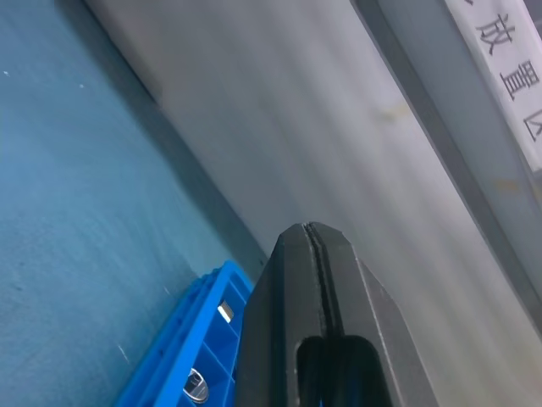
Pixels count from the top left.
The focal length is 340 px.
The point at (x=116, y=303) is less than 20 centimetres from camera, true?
Nope
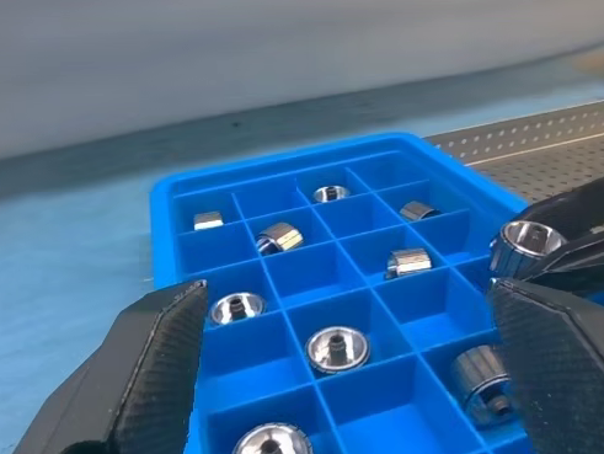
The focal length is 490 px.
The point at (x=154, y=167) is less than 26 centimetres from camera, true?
Nope
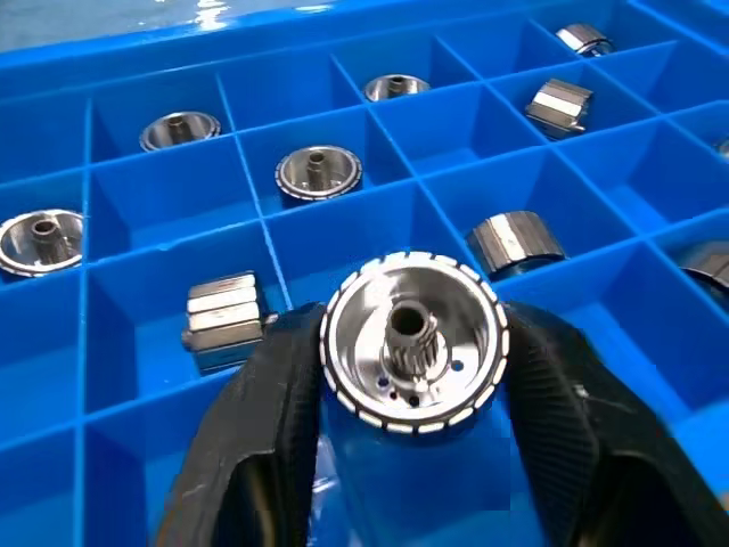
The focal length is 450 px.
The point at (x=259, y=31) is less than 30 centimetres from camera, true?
Yep
